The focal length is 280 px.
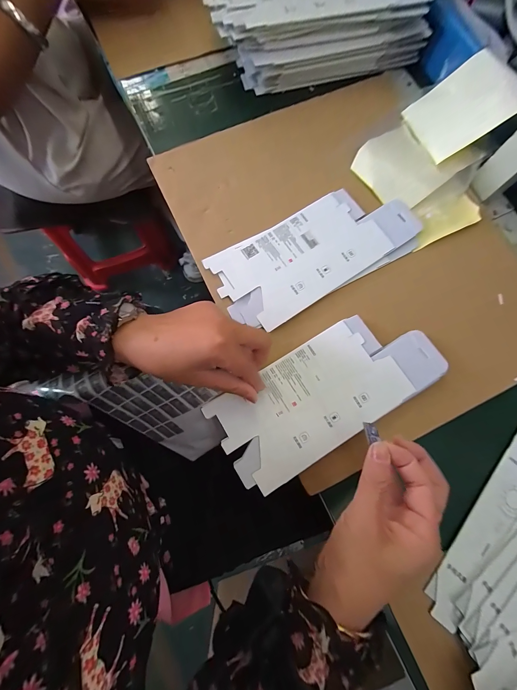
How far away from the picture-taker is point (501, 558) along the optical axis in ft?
1.02

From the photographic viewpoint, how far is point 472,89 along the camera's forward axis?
1.321ft

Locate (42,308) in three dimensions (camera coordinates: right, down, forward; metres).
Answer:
(-0.220, -0.037, 0.287)

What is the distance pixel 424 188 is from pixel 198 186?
319 millimetres

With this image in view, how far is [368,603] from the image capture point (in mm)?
203

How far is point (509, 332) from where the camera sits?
37.6 centimetres

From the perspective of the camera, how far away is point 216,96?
444 millimetres

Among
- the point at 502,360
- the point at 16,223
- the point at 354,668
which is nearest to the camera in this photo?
the point at 354,668

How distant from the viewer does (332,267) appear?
37.7 centimetres

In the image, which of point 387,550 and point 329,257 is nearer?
point 387,550

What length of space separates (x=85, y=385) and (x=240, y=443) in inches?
7.50

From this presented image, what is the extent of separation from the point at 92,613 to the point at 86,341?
0.20 m

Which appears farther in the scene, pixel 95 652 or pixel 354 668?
pixel 354 668

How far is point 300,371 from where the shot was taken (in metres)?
0.34

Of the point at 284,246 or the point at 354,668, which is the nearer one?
the point at 354,668

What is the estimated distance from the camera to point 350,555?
209 millimetres

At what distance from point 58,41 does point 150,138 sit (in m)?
0.32

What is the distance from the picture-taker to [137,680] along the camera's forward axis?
0.19m

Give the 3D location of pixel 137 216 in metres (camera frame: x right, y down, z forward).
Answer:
(-0.431, -0.458, 1.008)

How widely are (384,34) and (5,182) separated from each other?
2.542ft

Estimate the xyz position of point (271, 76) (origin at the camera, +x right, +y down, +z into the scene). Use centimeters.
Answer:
(1.9, -40.2, 42.3)

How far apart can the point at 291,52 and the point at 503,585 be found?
715 millimetres

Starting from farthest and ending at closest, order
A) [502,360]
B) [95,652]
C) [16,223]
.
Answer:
[16,223] > [502,360] > [95,652]
